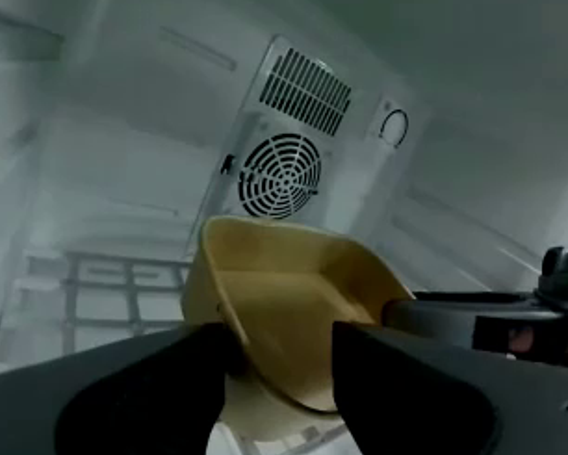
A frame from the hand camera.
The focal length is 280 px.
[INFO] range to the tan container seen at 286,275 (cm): 17.0
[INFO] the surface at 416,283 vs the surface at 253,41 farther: surface at 416,283
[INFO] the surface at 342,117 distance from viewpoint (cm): 24.7
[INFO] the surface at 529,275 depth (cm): 22.6
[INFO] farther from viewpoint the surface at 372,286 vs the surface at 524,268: surface at 524,268
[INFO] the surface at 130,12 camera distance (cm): 12.2
